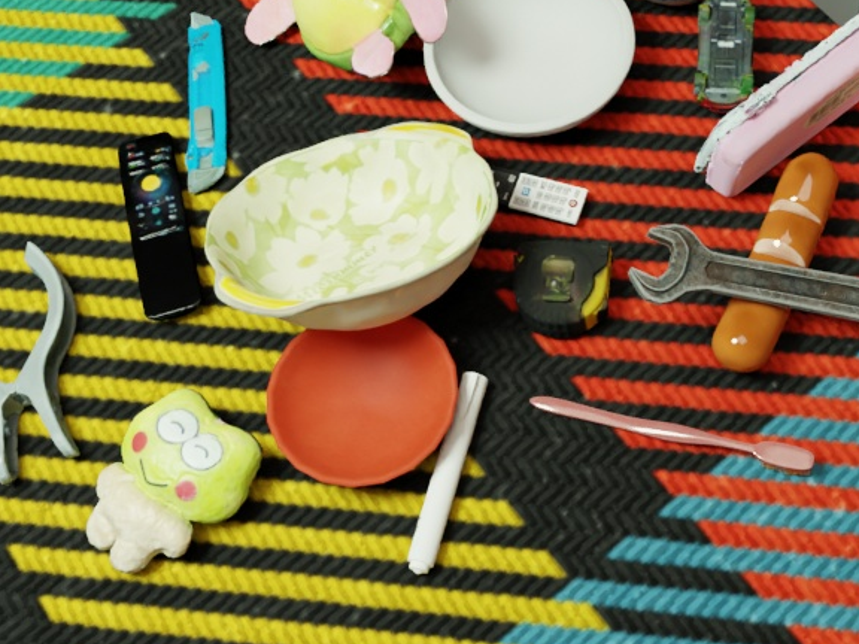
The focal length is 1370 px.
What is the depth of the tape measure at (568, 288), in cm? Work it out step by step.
Opposite edges: (512, 283), (610, 283)
Physical size across the line of sight ≈ 6.4 cm
Apparent size = 610 − 512 = 98 px
Distance from the camera = focal length × physical size ÷ apparent size = 1370 × 6.4 ÷ 98 = 89.5 cm
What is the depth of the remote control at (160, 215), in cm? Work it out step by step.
Opposite edges: (141, 136), (174, 319)
Physical size across the line of sight ≈ 12.9 cm
Apparent size = √((174 − 141)² + (319 − 136)²) = 186 px
Distance from the camera = focal length × physical size ÷ apparent size = 1370 × 12.9 ÷ 186 = 95.0 cm
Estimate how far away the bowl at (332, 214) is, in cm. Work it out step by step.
Opposite edges: (209, 265), (494, 188)
Physical size across the line of sight ≈ 19.2 cm
Apparent size = √((494 − 209)² + (265 − 188)²) = 295 px
Distance from the camera = focal length × physical size ÷ apparent size = 1370 × 19.2 ÷ 295 = 89.2 cm
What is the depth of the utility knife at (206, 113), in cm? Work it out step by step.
Opposite edges: (205, 15), (205, 190)
Physical size across the line of sight ≈ 12.9 cm
Apparent size = 190 − 15 = 175 px
Distance from the camera = focal length × physical size ÷ apparent size = 1370 × 12.9 ÷ 175 = 101.0 cm
